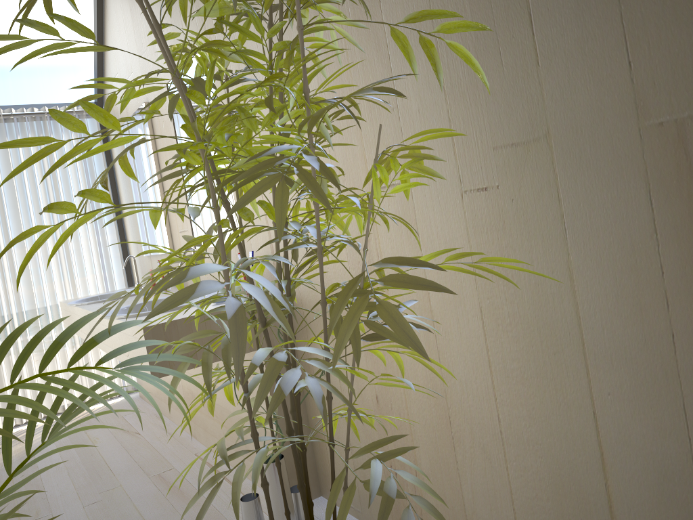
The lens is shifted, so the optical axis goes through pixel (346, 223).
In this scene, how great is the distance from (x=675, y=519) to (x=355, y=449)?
3.62 ft

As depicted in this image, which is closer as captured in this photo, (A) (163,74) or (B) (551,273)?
(B) (551,273)

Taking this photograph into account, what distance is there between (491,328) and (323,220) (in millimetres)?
457

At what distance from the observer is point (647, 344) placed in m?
1.04

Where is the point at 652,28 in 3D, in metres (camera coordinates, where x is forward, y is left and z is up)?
(0.95, -0.49, 0.31)

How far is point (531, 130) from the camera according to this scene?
46.4 inches

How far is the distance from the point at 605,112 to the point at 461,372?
719 millimetres

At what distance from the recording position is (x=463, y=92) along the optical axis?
1319mm

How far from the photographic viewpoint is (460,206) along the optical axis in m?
1.38

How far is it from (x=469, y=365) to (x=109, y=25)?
3468 millimetres

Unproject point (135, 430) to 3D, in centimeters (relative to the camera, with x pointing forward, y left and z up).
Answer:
(347, 122, -119)

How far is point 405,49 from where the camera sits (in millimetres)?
900

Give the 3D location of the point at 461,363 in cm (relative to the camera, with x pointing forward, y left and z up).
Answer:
(146, -28, -34)

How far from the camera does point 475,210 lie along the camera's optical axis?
1.34 m

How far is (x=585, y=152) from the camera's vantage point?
1085mm

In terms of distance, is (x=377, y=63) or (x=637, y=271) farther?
(x=377, y=63)

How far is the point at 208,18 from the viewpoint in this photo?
97.8 inches

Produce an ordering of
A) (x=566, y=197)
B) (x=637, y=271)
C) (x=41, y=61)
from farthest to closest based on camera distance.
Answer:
(x=41, y=61), (x=566, y=197), (x=637, y=271)

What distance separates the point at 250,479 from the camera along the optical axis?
8.18ft

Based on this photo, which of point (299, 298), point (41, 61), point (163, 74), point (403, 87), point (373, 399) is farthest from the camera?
point (41, 61)

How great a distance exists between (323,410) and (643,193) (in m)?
0.65

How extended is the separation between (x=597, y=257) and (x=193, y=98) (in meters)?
0.76
